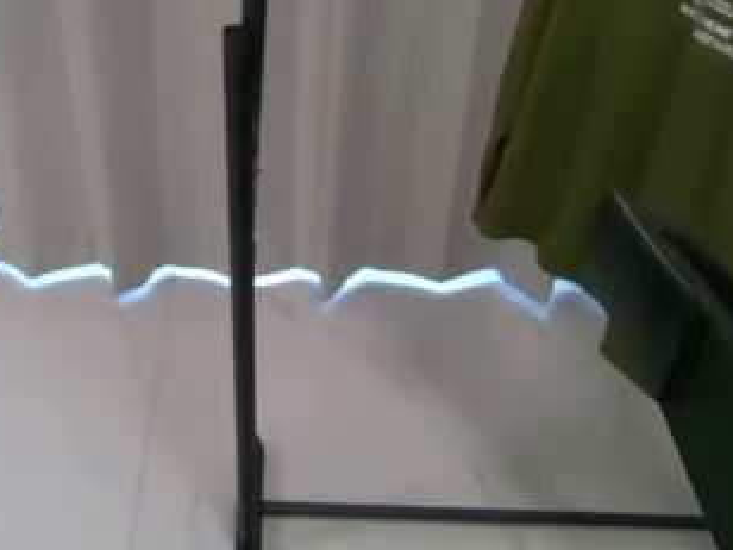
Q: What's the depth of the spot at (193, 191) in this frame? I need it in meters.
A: around 1.488 meters
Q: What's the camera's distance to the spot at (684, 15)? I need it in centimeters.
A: around 71.5 centimeters
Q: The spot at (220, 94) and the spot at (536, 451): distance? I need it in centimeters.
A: around 81.1 centimeters
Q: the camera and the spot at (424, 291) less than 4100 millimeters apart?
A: yes
